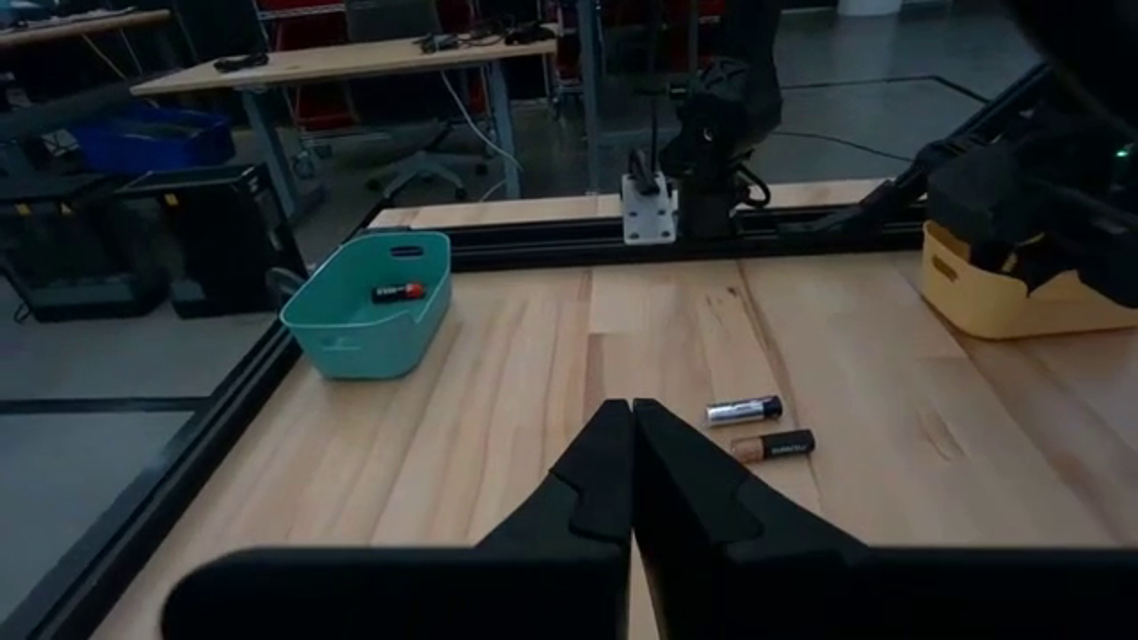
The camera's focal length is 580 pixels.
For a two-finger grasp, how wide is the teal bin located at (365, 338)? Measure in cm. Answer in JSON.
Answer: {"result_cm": 12.8}
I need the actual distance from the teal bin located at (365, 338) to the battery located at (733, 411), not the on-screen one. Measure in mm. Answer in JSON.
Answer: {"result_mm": 266}
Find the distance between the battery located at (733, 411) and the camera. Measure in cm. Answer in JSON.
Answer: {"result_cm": 37.3}
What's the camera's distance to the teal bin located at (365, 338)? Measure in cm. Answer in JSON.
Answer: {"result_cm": 42.3}
